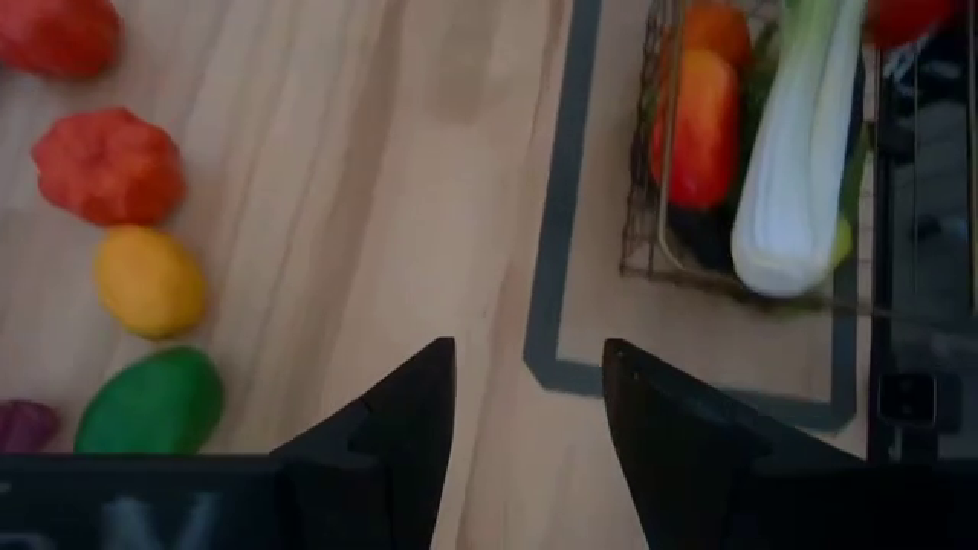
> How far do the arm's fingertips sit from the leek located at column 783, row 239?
It's 19.8cm.
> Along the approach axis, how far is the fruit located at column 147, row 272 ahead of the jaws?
Around 18.2cm to go.
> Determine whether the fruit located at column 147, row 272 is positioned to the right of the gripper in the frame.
no
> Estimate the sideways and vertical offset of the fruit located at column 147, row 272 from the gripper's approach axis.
Shift 21.9cm to the left and 4.1cm down.
